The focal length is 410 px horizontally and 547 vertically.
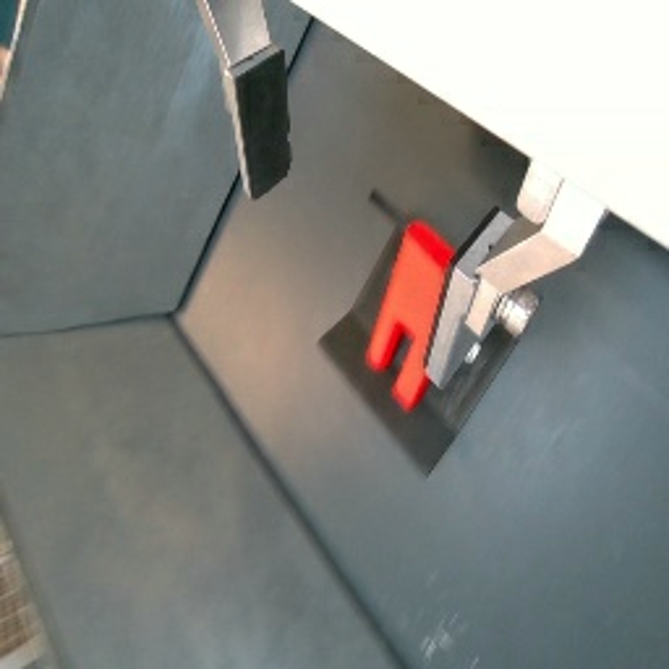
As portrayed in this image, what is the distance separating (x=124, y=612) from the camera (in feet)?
1.126

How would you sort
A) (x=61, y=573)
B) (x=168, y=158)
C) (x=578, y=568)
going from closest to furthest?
(x=578, y=568) → (x=61, y=573) → (x=168, y=158)

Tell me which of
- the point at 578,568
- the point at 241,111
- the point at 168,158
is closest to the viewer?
the point at 241,111

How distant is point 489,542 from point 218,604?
230mm

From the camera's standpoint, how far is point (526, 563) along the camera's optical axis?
0.305 m

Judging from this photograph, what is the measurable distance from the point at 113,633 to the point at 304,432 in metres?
0.203

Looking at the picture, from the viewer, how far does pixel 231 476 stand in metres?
0.398

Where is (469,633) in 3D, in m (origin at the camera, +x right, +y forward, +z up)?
(0.114, 0.323, -0.180)

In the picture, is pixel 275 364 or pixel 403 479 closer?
pixel 403 479

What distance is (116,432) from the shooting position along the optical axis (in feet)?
1.344

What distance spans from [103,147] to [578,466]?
46.7cm

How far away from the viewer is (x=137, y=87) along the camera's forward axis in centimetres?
38.5

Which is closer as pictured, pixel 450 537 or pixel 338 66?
pixel 450 537

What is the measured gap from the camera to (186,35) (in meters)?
0.375

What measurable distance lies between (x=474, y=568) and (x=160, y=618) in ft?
0.861

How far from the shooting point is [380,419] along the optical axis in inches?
12.59

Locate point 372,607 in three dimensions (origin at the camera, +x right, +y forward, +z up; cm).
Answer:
(4.0, 36.1, -18.2)

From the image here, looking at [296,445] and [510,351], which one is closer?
[510,351]

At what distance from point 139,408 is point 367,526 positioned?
24.8 cm

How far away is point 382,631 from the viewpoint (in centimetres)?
35.7

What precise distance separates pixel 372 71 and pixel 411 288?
17.5 centimetres

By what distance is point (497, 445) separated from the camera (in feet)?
1.032

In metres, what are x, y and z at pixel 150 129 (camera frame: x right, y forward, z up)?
(-0.174, 0.399, 0.152)
